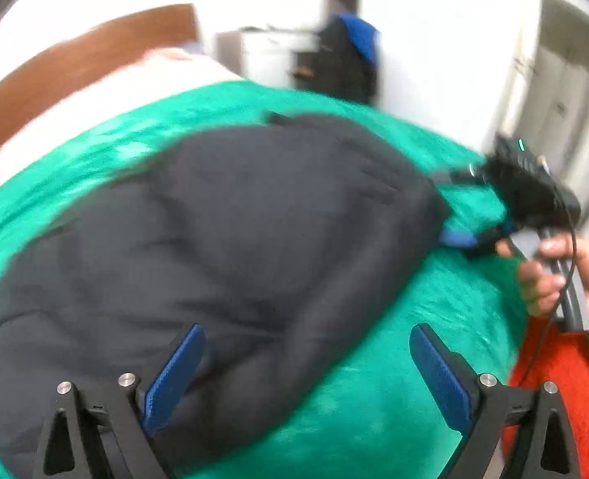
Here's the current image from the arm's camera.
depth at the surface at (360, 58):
1.508m.
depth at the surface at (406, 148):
0.454m.
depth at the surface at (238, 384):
0.131m.
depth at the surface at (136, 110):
0.752m.
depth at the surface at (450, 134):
1.620m.
